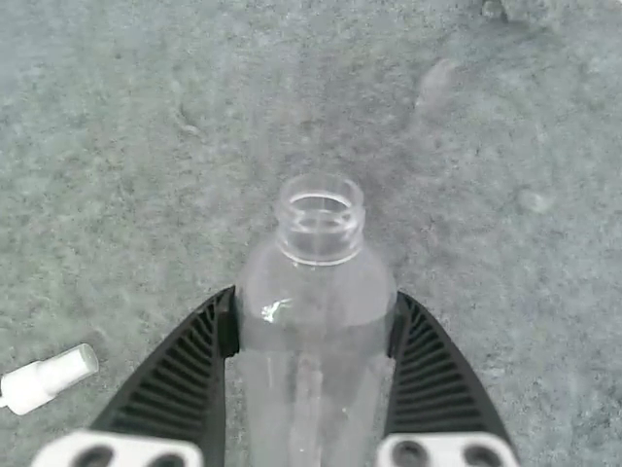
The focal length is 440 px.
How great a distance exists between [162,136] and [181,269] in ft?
0.297

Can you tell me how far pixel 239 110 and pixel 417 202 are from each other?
135 mm

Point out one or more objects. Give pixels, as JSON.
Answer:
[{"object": "bottle", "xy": [316, 293]}]

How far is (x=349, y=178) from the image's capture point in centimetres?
28.8

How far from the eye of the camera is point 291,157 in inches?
11.44

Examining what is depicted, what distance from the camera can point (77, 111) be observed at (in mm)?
291

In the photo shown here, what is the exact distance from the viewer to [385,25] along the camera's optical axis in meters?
0.325

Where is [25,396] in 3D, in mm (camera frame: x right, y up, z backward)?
(-152, -84, -226)

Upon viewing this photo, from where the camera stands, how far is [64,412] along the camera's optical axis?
24.1cm

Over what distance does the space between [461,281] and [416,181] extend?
7.1 cm

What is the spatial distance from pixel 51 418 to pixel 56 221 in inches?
4.49

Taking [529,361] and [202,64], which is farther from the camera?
[202,64]

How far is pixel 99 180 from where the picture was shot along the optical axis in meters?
0.279

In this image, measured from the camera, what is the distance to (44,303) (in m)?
0.257

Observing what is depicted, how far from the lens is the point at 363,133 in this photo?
11.74 inches

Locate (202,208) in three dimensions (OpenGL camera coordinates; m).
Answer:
(-0.075, 0.016, -0.277)

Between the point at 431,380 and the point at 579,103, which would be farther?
the point at 579,103
